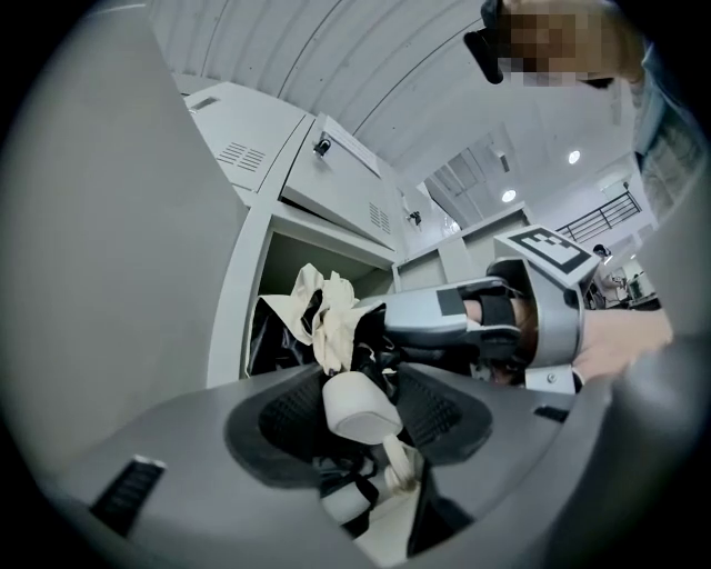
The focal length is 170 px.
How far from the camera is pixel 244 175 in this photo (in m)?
0.20

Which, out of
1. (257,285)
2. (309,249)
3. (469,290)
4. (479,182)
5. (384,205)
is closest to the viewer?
(469,290)

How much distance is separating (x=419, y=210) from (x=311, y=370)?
24.48 inches

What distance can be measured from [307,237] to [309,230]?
0.042ft

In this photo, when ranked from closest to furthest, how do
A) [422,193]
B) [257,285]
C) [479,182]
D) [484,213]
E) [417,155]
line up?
[257,285], [422,193], [417,155], [479,182], [484,213]

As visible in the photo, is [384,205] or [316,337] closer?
[316,337]

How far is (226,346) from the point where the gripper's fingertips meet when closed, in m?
0.14

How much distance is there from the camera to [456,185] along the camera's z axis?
11.583ft

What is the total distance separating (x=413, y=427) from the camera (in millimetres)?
73

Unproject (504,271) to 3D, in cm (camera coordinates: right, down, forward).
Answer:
(10.9, -1.0, 10.0)

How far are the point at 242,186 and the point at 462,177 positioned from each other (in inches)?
202.27

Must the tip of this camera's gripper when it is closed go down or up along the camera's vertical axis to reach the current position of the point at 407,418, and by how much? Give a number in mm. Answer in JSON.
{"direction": "down", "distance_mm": 24}

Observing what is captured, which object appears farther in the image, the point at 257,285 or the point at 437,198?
the point at 437,198

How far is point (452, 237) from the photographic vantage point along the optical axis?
0.841 ft

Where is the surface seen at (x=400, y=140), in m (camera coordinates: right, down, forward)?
(0.406, -1.354, 1.258)

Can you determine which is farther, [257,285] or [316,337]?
[257,285]

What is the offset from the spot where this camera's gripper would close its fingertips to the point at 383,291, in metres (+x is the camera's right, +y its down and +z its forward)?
(0.053, -0.037, 0.268)

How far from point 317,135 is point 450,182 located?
4584 mm

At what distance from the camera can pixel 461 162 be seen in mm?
3163

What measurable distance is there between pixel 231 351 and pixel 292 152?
36.4 centimetres

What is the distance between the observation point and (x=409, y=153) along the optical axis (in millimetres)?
1302

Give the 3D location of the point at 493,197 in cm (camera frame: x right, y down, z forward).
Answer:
(409.1, -262.5, 385.0)

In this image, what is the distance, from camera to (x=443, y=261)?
10.28 inches

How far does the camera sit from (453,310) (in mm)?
94

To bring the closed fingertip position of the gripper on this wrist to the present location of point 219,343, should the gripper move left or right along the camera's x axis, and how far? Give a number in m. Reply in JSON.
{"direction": "left", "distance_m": 0.140}

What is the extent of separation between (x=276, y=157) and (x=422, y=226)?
1.485 feet

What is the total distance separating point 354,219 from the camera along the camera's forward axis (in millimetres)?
298
